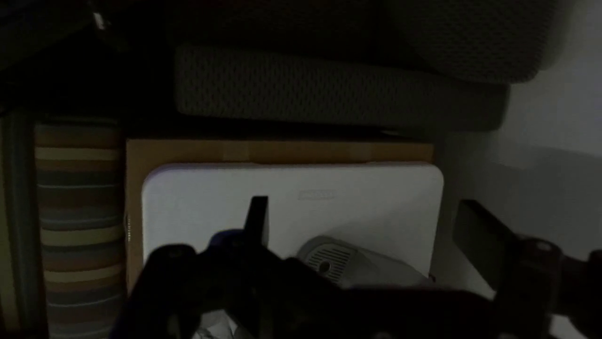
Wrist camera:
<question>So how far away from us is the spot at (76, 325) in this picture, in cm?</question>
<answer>59.5</answer>
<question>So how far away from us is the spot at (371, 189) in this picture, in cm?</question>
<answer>69.4</answer>
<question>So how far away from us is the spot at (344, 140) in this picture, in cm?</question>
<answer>69.6</answer>
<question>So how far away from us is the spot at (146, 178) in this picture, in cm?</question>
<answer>54.5</answer>
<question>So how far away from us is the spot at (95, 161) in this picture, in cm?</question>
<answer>55.7</answer>
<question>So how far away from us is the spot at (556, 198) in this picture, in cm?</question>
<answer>67.0</answer>
